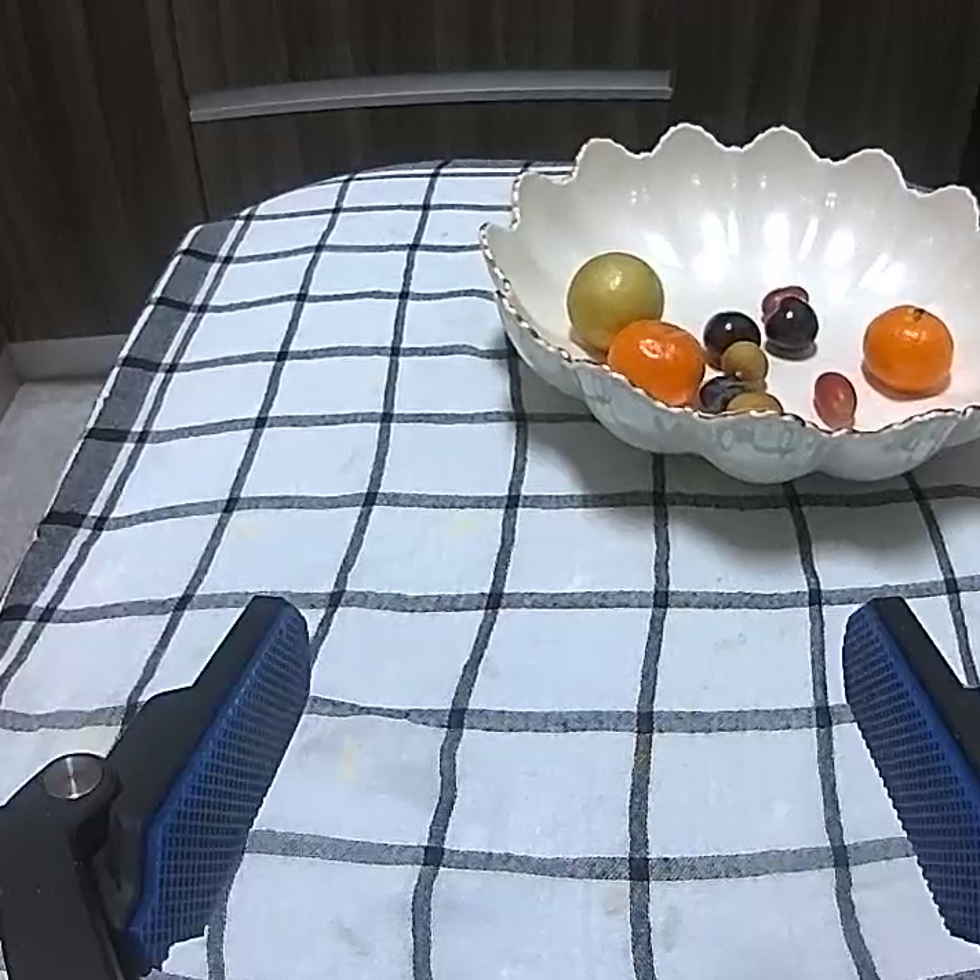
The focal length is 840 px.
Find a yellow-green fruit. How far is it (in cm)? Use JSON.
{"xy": [612, 290], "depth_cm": 39.4}
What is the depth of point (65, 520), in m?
0.318
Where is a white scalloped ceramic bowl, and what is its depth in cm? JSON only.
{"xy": [727, 228], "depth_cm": 50.0}
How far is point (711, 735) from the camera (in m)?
0.264
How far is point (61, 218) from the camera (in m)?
0.964
